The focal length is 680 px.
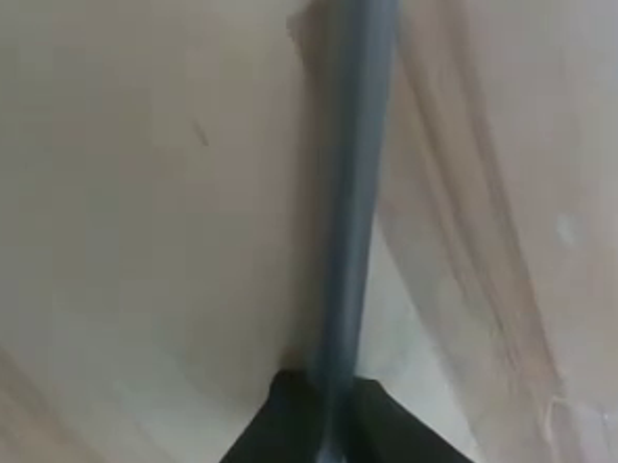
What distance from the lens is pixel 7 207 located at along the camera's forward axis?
0.083 m

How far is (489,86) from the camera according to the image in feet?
0.325

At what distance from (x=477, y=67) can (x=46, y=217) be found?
61 millimetres

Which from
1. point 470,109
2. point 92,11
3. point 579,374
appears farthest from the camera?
point 579,374

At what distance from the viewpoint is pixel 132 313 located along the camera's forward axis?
0.095m

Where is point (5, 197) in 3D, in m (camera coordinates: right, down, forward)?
(-0.038, -0.004, 0.082)

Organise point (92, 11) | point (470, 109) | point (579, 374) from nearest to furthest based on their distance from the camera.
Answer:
1. point (92, 11)
2. point (470, 109)
3. point (579, 374)

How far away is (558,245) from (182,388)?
66 millimetres

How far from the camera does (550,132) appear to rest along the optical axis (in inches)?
4.17

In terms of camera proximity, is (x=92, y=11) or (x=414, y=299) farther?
(x=414, y=299)

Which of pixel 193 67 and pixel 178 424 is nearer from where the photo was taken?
pixel 193 67

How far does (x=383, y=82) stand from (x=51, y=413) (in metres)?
0.067

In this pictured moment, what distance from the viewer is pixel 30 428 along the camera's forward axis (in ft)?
0.317

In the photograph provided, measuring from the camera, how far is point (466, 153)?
0.103m

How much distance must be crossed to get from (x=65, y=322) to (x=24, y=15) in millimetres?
40

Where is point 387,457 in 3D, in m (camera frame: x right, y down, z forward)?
(0.009, 0.026, 0.076)

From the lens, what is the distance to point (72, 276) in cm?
8.9

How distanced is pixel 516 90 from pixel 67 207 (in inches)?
2.54

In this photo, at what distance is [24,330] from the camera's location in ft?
0.296

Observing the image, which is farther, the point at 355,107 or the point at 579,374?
the point at 579,374

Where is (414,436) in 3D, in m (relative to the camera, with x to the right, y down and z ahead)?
(0.013, 0.025, 0.082)

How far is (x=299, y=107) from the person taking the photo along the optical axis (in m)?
0.091

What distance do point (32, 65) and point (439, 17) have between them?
52 mm
